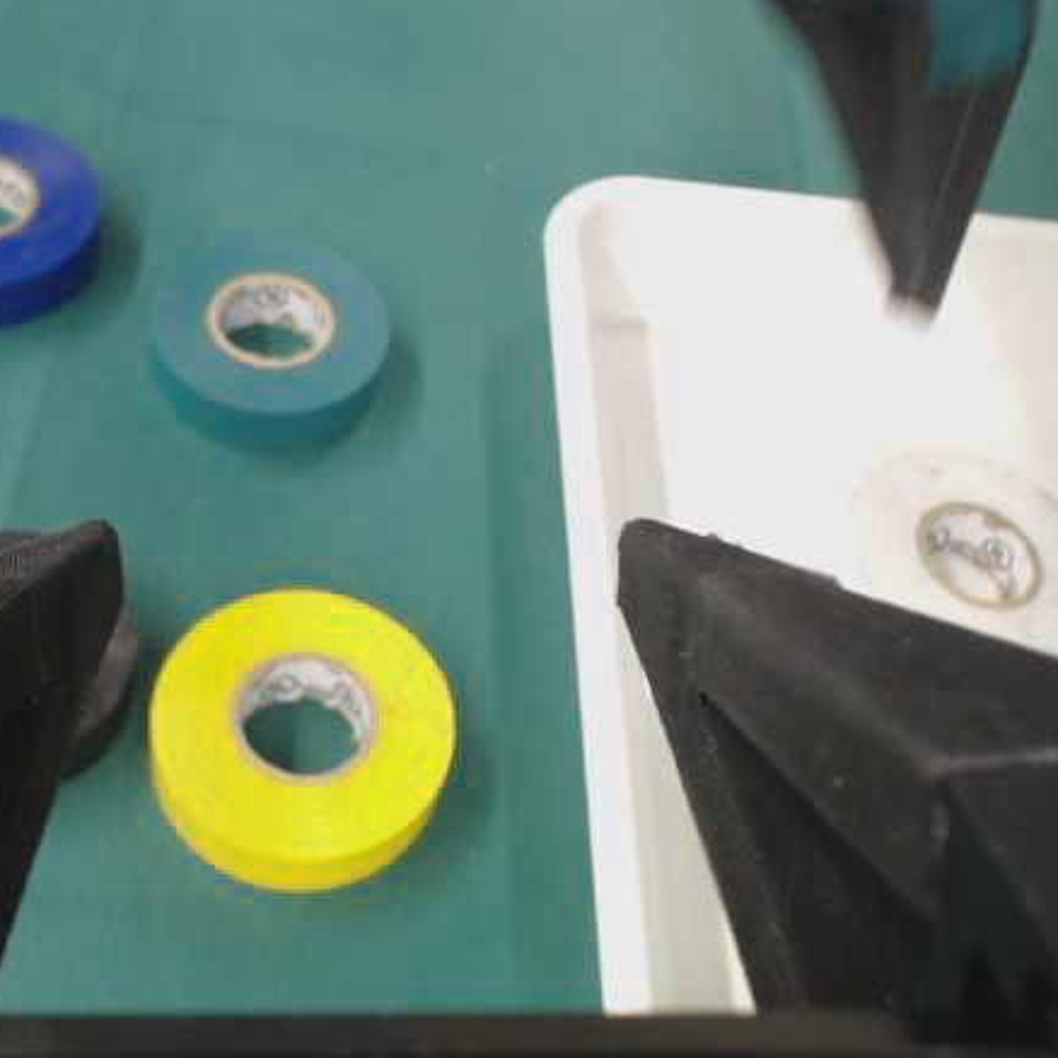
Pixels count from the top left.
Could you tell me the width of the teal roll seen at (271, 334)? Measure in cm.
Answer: I'd estimate 6.7 centimeters.
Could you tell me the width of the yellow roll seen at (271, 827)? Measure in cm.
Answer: I'd estimate 7.3 centimeters.
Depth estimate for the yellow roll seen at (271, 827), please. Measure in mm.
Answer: Close to 363 millimeters.
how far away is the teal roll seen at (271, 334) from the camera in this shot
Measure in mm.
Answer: The camera is 479 millimeters from the teal roll seen at (271, 334).
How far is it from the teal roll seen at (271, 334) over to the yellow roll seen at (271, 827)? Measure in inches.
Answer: 6.8 inches
